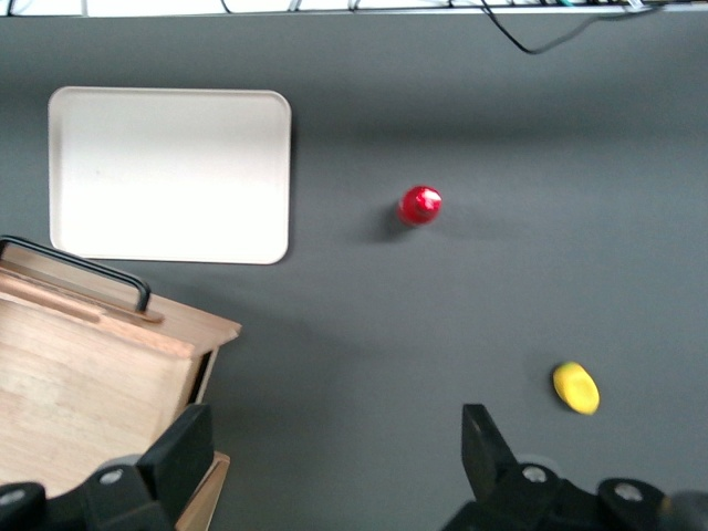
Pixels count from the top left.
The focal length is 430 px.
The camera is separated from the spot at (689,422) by 0.701 meters.
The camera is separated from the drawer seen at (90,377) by 0.488 meters.
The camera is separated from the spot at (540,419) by 0.701 meters.
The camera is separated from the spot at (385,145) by 0.680 meters.
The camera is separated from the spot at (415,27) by 0.672 meters.
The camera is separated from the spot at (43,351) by 0.486 meters.
